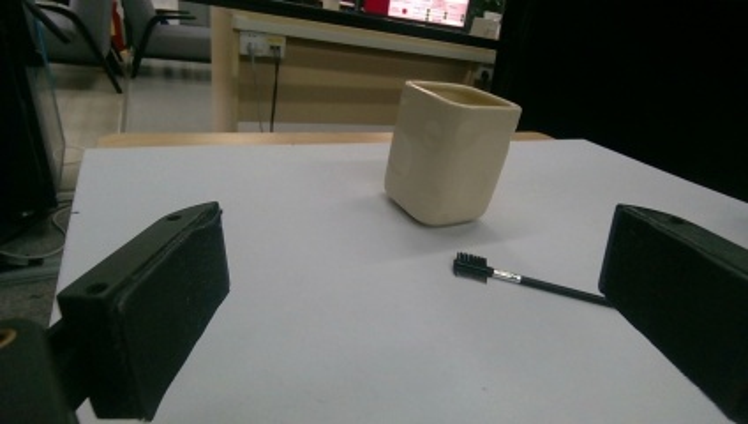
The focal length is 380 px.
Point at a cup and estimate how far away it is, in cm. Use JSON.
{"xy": [448, 151], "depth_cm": 29.4}
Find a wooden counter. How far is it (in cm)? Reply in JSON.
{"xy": [353, 80], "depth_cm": 175.0}
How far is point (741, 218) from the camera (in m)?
0.496
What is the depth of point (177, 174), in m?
0.345
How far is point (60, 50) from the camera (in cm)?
249.3
